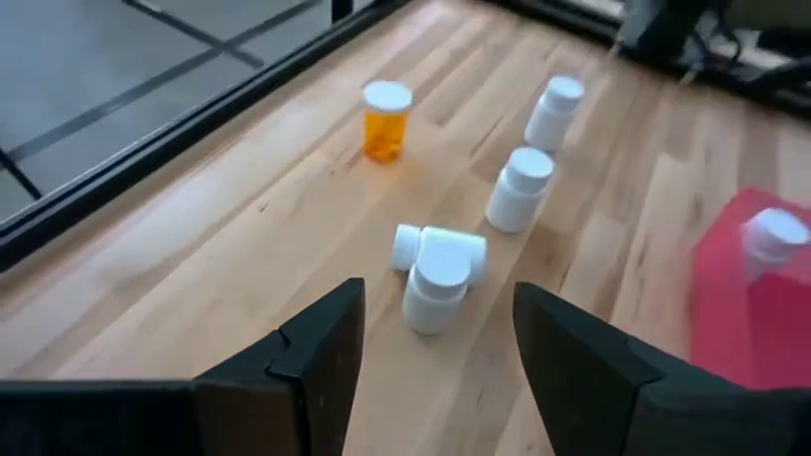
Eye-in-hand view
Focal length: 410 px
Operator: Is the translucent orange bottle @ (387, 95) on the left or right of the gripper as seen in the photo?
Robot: Left
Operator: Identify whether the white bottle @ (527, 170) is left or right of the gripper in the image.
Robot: Right
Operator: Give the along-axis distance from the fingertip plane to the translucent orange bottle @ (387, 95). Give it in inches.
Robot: Approximately 11.5 inches
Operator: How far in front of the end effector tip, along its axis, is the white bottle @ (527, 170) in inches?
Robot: Approximately 8.8 inches
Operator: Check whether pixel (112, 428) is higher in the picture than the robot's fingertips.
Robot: No
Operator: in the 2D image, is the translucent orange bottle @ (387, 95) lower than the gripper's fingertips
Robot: No
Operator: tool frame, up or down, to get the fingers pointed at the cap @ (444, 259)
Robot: Down
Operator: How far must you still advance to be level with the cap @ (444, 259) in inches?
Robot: Approximately 5.7 inches
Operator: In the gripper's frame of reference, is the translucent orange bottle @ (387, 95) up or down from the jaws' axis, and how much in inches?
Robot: Up by 1.8 inches
